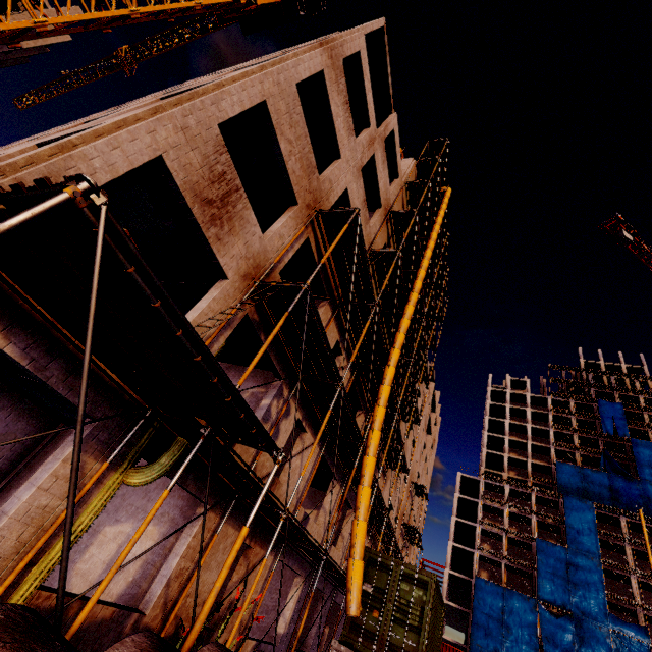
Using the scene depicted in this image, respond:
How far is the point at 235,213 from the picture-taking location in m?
8.02

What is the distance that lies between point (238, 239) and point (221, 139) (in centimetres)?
223

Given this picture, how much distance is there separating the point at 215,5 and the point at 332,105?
2008 cm

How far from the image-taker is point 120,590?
7.62m

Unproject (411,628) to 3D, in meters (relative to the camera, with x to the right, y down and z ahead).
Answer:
(2.55, 9.07, 9.79)

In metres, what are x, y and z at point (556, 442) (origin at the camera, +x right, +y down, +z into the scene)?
(45.26, 22.88, 63.94)

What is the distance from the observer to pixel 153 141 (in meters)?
5.97

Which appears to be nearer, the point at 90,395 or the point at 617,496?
the point at 90,395

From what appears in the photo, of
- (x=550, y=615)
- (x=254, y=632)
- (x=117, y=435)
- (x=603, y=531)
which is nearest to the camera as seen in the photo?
(x=117, y=435)

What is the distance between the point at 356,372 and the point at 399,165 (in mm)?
13279

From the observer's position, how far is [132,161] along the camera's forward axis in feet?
18.6

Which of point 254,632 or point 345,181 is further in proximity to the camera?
point 254,632

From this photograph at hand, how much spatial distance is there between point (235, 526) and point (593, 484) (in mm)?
72634

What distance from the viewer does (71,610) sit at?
5461mm

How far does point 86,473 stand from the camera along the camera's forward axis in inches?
215

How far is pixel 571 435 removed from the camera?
218 ft

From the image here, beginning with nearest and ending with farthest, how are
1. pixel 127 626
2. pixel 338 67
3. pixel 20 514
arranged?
pixel 20 514, pixel 127 626, pixel 338 67

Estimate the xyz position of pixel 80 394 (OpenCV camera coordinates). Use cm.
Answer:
(-170, 48, 227)

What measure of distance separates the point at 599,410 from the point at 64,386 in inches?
3414

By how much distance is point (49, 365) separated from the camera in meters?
4.86

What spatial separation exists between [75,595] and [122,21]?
25.0 m

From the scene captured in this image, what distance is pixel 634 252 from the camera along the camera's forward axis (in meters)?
65.3

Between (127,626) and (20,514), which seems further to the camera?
(127,626)
